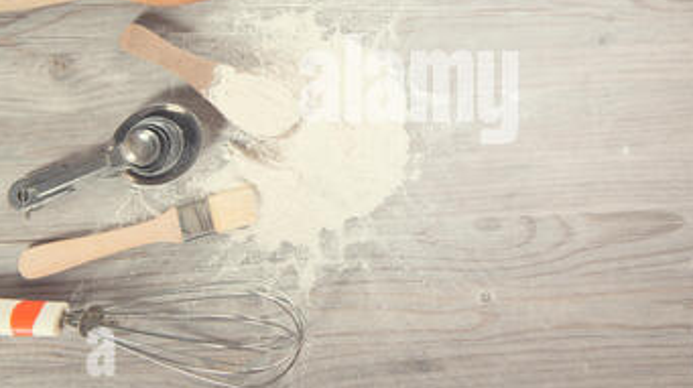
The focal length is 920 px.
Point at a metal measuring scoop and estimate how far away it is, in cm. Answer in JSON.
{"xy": [122, 155], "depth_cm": 65.3}
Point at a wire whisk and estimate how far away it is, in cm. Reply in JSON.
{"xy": [204, 332], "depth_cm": 67.7}
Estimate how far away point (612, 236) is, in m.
0.67
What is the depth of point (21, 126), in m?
0.68
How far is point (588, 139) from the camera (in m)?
0.67
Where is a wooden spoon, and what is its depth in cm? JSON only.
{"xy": [222, 84], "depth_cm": 65.4}
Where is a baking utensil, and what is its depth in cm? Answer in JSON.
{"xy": [145, 232], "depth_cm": 65.8}
